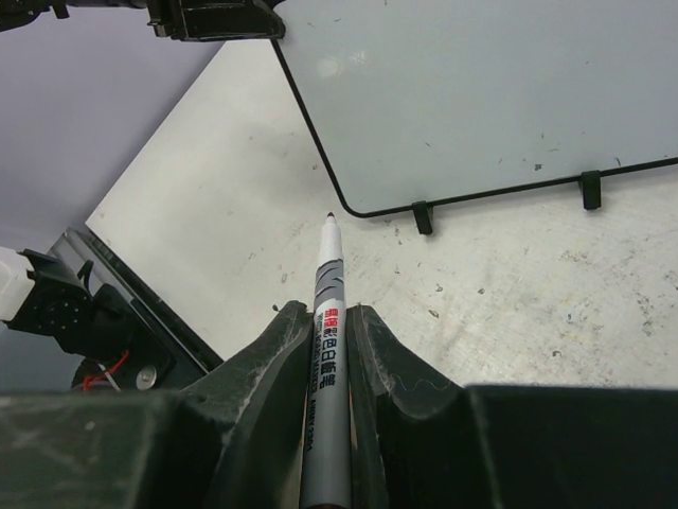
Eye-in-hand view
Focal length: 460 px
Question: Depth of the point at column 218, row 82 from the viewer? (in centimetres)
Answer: Approx. 74.5 centimetres.

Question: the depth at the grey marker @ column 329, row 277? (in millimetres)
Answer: Approx. 149 millimetres.

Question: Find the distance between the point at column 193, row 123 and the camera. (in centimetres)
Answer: Approx. 72.3 centimetres.

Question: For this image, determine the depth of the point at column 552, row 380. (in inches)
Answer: Approx. 13.4 inches.

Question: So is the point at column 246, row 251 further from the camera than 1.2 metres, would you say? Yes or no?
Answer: No.

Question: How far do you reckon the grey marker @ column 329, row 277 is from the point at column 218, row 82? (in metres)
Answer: Approx. 0.690 metres.

